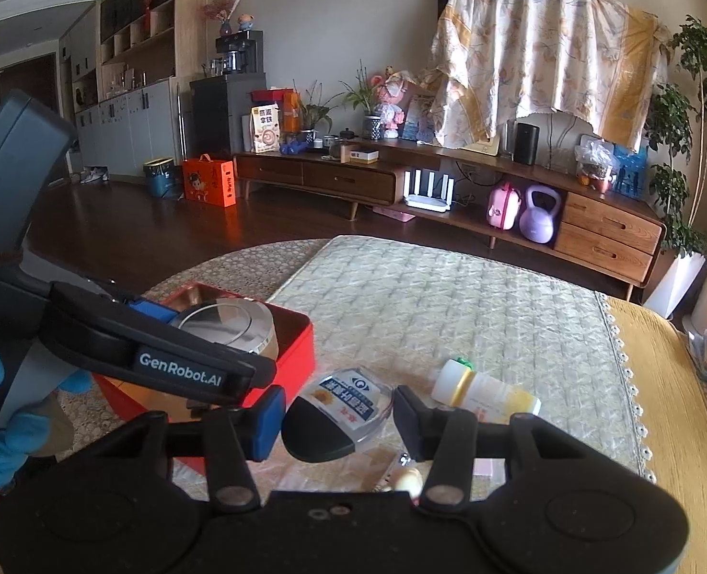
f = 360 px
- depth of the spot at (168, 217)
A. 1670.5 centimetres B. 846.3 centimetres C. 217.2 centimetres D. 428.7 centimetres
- C. 217.2 centimetres
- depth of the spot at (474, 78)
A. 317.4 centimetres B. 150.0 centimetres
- B. 150.0 centimetres
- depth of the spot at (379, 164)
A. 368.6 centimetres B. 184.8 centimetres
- B. 184.8 centimetres
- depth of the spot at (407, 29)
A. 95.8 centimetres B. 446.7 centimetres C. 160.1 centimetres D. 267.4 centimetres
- C. 160.1 centimetres
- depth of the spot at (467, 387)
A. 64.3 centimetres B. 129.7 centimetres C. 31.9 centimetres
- C. 31.9 centimetres
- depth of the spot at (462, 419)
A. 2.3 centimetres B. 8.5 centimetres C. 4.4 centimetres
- B. 8.5 centimetres
